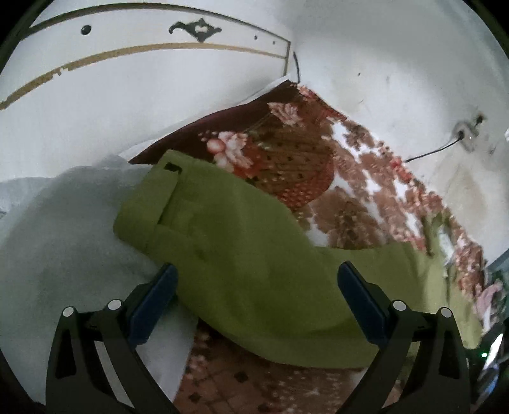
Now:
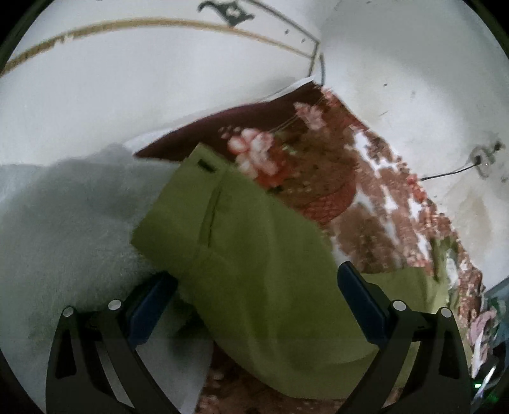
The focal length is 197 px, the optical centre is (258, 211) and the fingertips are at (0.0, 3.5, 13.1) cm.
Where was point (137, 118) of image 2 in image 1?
[128, 131]
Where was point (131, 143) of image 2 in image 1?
[125, 153]
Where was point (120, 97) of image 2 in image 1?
[112, 115]
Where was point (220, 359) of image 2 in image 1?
[205, 325]
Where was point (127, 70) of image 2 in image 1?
[115, 92]
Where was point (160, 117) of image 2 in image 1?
[147, 128]
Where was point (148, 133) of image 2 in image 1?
[138, 143]
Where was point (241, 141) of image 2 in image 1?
[218, 142]
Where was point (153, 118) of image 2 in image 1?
[141, 130]
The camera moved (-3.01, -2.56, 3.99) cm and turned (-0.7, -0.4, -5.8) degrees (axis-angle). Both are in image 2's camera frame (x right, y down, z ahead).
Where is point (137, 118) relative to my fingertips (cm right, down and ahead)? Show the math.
Match in image 1: (128, 131)
Lens distortion: too large to triangulate
Estimated depth ≈ 22.2 cm
Right of the camera ≈ -17.5 cm
Down from the camera ≈ -13.4 cm
Offset = (right, down, depth) - fingertips = (-17.5, -13.4, 22.2) - (0.0, 3.5, 13.1) = (-17.5, -16.9, 9.1) cm
Would the fingertips close on that exact spot? no
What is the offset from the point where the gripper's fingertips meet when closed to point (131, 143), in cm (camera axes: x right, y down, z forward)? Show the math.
Match in image 1: (125, 153)
Lens distortion: too large to triangulate
Estimated depth ≈ 22.3 cm
Right of the camera ≈ -17.9 cm
Down from the camera ≈ -9.5 cm
Offset = (right, down, depth) - fingertips = (-17.9, -9.5, 22.3) - (0.0, 3.5, 13.1) = (-17.9, -13.0, 9.2) cm
Would the fingertips close on that exact spot? no
